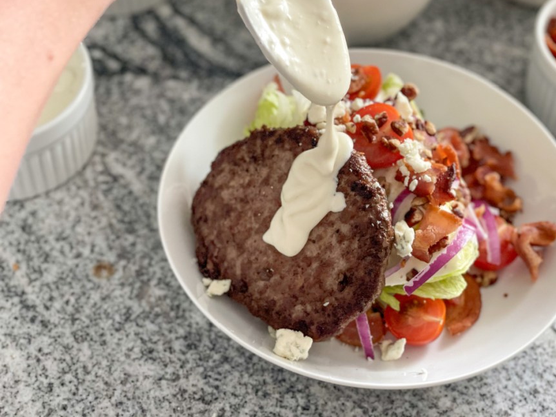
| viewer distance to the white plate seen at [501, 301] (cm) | 56.9 |
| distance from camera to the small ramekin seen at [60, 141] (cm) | 60.4 |
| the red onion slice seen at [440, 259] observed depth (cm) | 52.8 |
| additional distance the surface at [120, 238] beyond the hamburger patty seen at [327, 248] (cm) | 10.0 |
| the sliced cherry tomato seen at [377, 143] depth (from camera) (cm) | 53.8 |
